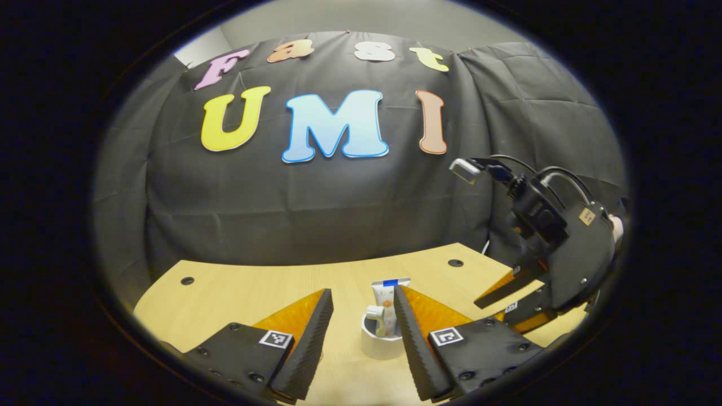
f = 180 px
**Question:** Depth of the point at (276, 212) from the viewer?
**Answer:** roughly 63.6 cm

**Question:** What is the depth value of the point at (405, 107)?
**Answer:** roughly 71.4 cm

**Question:** Compare the depth of the point at (476, 277) and the point at (322, 113). Which is farther?
**Answer:** the point at (322, 113)

